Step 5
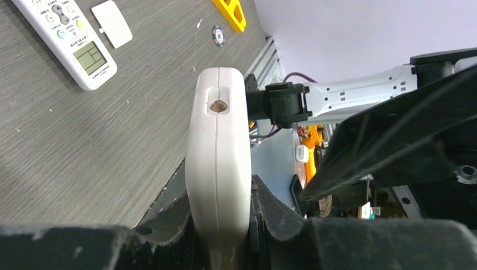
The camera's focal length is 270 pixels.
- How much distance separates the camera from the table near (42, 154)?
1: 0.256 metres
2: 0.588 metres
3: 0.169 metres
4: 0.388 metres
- 1
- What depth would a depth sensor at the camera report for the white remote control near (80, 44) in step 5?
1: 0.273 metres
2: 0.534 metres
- 1
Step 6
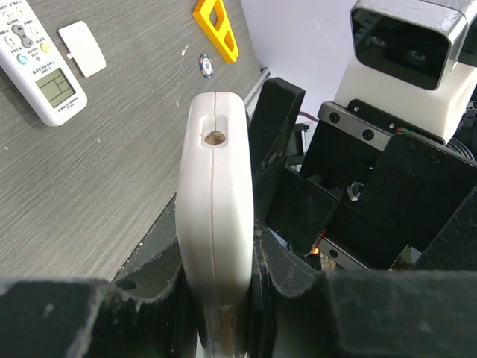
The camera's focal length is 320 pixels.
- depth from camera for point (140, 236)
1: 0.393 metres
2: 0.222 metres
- 1
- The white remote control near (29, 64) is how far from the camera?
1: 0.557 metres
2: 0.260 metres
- 2
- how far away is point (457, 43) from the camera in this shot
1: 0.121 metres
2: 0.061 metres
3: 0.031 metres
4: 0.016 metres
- 1
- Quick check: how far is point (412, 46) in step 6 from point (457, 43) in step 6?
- 0.015 metres
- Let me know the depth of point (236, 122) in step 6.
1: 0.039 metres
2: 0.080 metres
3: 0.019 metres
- 2
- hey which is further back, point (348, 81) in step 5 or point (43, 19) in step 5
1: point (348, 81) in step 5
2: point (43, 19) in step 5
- 1
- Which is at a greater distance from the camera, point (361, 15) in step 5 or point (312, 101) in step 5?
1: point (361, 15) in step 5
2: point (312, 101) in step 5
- 1
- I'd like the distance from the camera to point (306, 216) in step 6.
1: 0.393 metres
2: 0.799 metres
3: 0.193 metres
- 3
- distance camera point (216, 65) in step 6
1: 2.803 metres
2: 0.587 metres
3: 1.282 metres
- 2
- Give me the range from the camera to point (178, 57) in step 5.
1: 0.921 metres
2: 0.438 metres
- 2
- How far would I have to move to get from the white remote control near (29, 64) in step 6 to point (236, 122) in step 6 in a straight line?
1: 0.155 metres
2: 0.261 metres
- 2
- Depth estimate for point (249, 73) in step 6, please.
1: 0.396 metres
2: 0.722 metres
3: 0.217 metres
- 2
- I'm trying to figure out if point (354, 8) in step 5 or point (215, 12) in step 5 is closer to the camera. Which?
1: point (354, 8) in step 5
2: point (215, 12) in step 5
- 2
